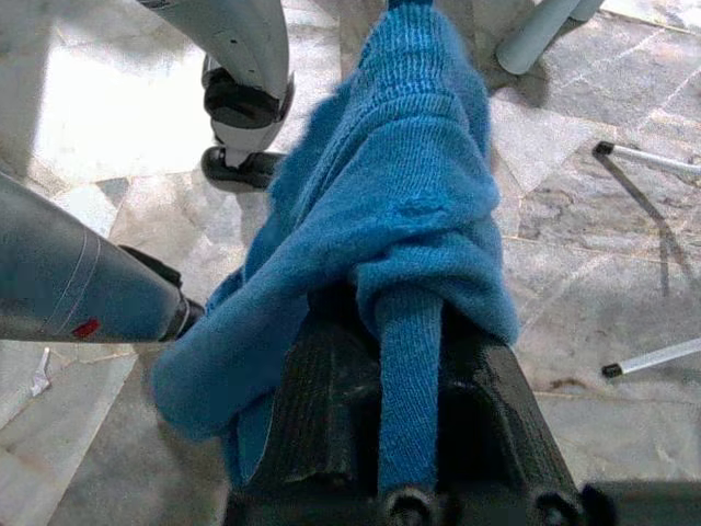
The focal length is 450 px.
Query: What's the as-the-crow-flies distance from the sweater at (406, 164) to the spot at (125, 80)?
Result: Around 90.6 cm, point to point.
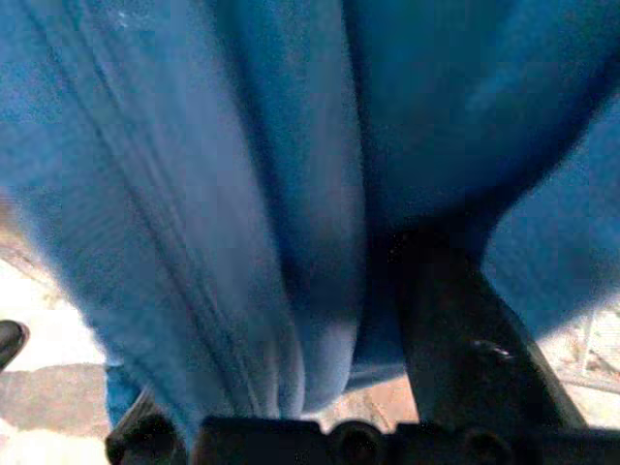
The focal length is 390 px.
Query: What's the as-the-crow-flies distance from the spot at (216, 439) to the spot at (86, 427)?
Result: Around 75.2 cm, point to point.
